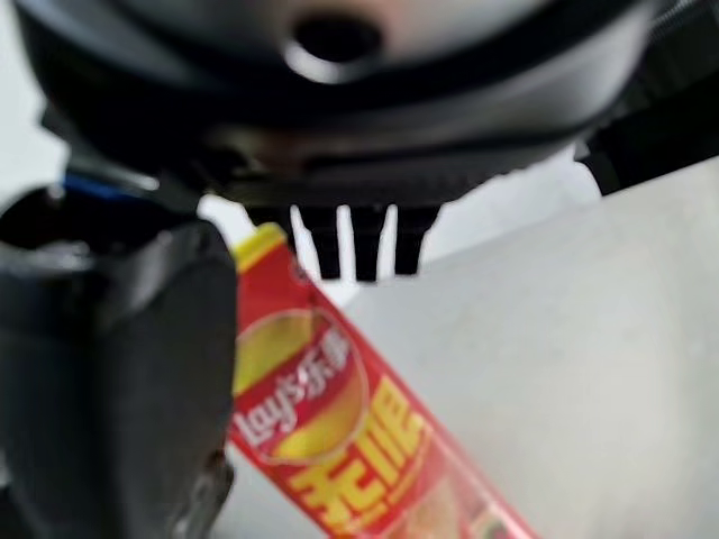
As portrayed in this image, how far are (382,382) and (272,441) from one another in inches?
1.77

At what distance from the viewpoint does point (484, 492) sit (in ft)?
0.443

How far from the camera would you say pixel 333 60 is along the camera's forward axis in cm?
5.1

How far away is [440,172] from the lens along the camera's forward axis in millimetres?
73

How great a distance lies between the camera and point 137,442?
2.61 inches

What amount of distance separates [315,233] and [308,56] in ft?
0.237

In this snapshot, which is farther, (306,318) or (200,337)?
(306,318)

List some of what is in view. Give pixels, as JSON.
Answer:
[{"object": "can", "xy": [337, 414]}]

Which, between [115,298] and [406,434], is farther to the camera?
[406,434]

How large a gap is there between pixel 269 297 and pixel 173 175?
62 mm

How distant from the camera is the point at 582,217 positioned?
0.435 metres

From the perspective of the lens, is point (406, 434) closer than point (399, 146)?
No

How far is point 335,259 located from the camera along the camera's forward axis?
13.8cm

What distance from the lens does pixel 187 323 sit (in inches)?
2.69

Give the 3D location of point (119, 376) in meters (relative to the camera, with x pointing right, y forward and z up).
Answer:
(-0.042, 0.060, -0.017)

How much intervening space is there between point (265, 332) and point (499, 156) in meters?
0.091

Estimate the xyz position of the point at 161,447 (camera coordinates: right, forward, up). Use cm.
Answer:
(-4.1, 7.1, -3.5)

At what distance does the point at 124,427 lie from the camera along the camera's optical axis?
6.3 cm
